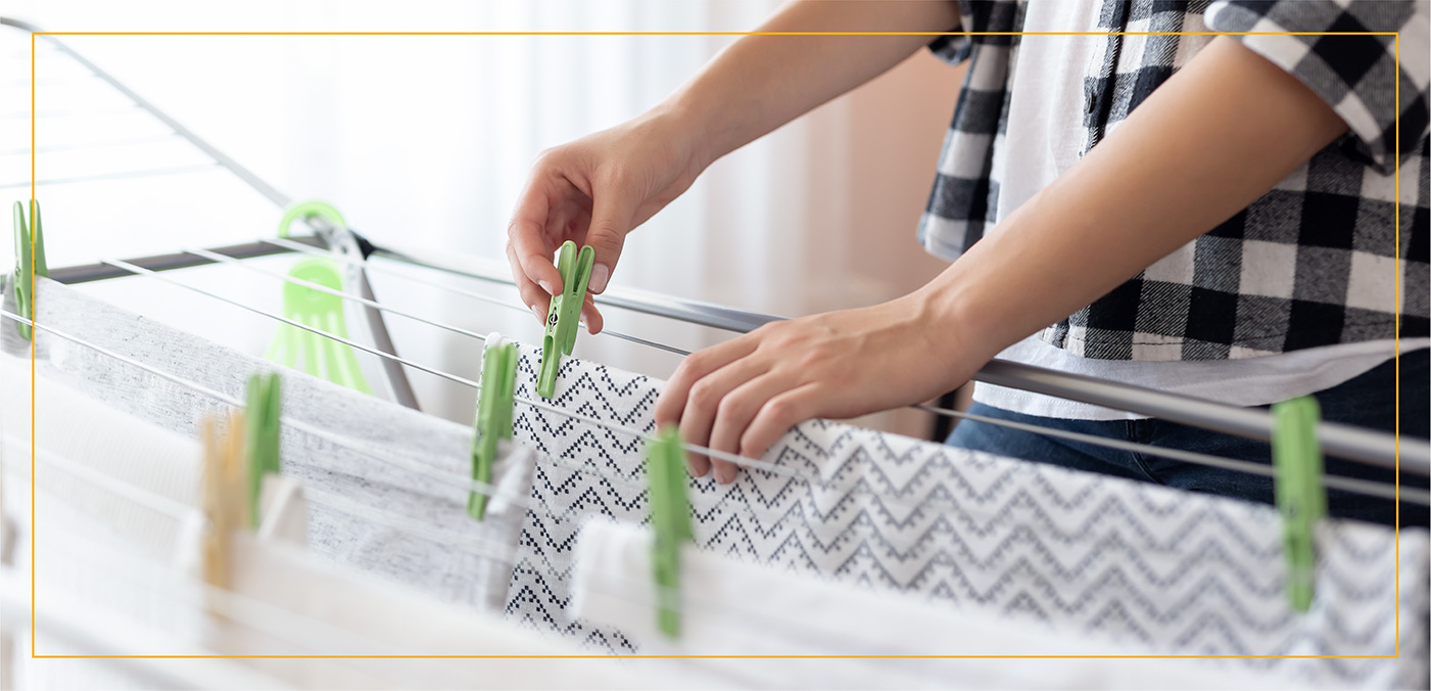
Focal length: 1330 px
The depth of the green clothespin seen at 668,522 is 46.8 cm.
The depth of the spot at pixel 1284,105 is 55.5 cm.
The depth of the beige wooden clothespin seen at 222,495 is 48.0 cm.
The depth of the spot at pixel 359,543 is 62.0 cm.
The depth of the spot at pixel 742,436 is 56.1 cm.
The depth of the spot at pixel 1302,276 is 67.0 cm.
